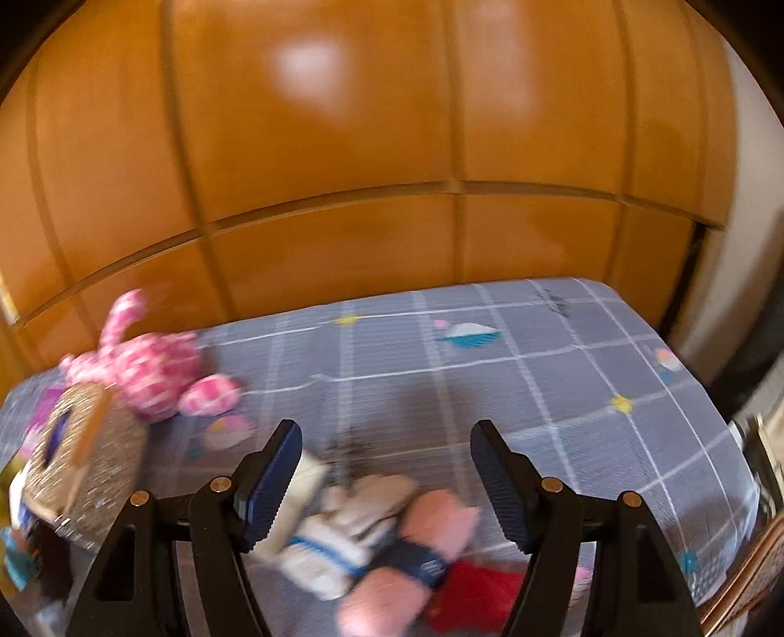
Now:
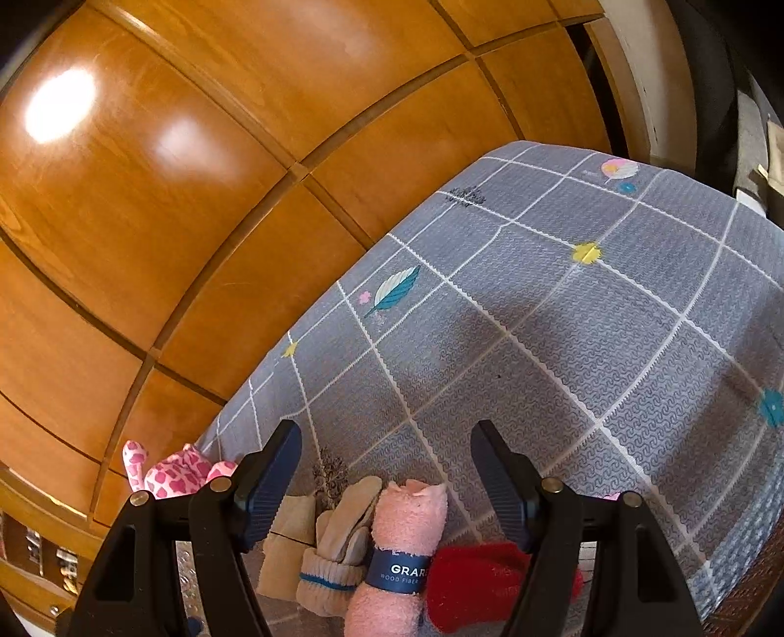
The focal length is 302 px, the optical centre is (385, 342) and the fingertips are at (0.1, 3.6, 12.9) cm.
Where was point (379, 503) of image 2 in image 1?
[413, 501]
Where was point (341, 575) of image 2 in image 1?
[354, 554]
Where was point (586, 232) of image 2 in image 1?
[627, 390]
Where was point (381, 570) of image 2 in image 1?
[405, 559]
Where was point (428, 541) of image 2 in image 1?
[453, 547]
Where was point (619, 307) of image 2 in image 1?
[626, 450]
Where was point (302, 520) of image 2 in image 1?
[309, 484]
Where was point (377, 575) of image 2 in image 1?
[399, 563]
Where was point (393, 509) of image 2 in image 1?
[427, 509]
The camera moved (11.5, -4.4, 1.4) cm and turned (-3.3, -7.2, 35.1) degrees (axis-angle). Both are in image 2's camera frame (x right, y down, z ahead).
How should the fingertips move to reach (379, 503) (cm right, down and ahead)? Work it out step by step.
In image 1: (413, 501)
Lens distortion: too large to triangulate
Estimated depth ≈ 17.3 cm
Right of the camera ≈ -0.4 cm
Down from the camera ≈ 10.3 cm
From the fingertips = (right, down, depth) - fingertips = (-0.4, 10.3, 17.3) - (0.1, 3.6, 12.9) = (-0.5, 6.7, 4.4) cm
Would the fingertips close on that exact spot? no
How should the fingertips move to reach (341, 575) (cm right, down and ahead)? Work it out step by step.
In image 1: (354, 554)
Lens distortion: too large to triangulate
Estimated depth ≈ 16.0 cm
Right of the camera ≈ -3.1 cm
Down from the camera ≈ 15.9 cm
From the fingertips = (right, down, depth) - fingertips = (-3.1, 15.9, 16.0) - (0.1, 3.6, 12.9) = (-3.2, 12.3, 3.1) cm
Would the fingertips close on that exact spot? no
